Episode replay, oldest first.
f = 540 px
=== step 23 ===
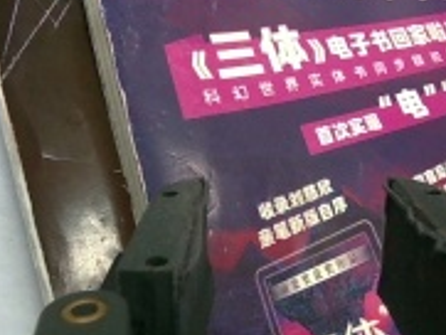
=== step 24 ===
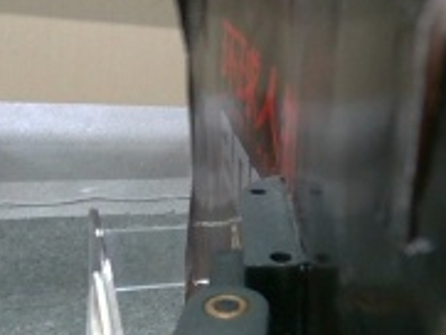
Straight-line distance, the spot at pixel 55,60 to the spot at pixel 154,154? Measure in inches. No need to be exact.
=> 27 inches
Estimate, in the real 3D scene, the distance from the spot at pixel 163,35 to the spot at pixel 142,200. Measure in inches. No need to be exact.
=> 22 inches
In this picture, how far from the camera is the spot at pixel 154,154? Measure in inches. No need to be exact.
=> 79 inches
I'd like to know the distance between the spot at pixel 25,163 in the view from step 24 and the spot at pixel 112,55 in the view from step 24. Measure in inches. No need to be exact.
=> 24 inches
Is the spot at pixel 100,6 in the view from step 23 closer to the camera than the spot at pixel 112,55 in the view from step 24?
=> Yes
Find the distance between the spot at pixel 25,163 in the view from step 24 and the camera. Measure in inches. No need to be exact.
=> 71 inches
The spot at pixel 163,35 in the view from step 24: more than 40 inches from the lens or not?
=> Yes
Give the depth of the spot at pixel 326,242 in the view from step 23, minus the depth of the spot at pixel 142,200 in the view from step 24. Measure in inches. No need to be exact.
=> -62 inches
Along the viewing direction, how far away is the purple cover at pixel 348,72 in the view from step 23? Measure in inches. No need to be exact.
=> 7 inches
